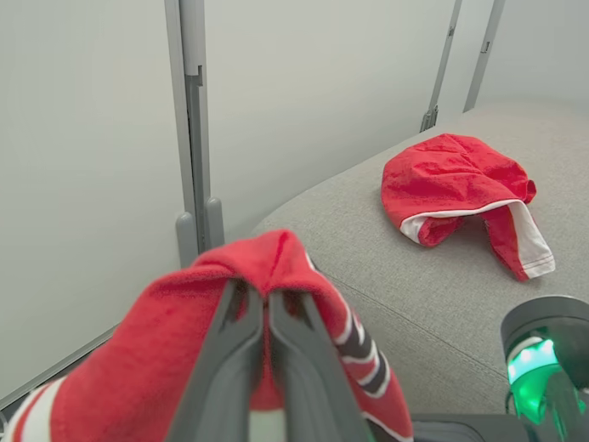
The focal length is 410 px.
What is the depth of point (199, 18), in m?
0.655
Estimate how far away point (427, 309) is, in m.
0.447
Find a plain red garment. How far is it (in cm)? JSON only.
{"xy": [451, 179], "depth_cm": 50.3}
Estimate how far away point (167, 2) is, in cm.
60.7
